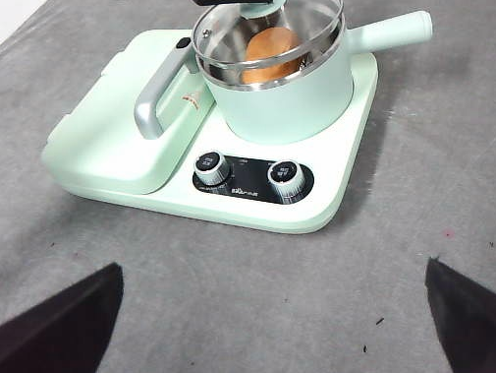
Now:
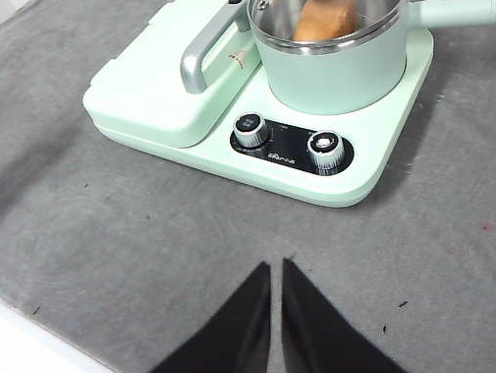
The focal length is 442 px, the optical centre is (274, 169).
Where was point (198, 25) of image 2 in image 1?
[150, 71]
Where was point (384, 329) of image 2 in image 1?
[364, 349]
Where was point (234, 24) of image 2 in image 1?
[184, 66]
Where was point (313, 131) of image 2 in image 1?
[272, 162]
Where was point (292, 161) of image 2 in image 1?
[255, 194]
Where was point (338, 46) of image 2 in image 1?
[286, 78]
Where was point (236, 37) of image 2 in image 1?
[187, 79]
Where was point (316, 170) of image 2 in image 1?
[280, 200]
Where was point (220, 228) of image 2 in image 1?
[193, 270]
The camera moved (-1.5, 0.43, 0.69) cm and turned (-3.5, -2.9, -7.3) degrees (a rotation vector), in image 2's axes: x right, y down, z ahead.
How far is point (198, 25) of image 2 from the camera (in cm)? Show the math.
In image 1: (150, 71)
Lens distortion: small
Without the rotation = (150, 71) rotated by (3.5, 2.9, 7.3) degrees = (187, 30)
Shift in x = 187 - 198 = -11 px
Pixels from centre = 187 - 274 = -87 px
Depth = (focal length * move right - pixels from centre * move ahead) / shift = (442 * (-1.5) - (-87) * 0.69) / (-11) = (-663 - (-60.03)) / (-11) = -602.97 / (-11) = 54.8 cm
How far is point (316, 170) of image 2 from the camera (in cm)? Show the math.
In image 1: (280, 200)
Lens distortion: small
Without the rotation = (280, 200) rotated by (3.5, 2.9, 7.3) degrees = (300, 175)
Shift in x = 300 - 316 = -16 px
Pixels from centre = 300 - 274 = 26 px
Depth = (focal length * move right - pixels from centre * move ahead) / shift = (442 * (-1.5) - 26 * 0.69) / (-16) = (-663 - 17.94) / (-16) = -680.94 / (-16) = 42.6 cm
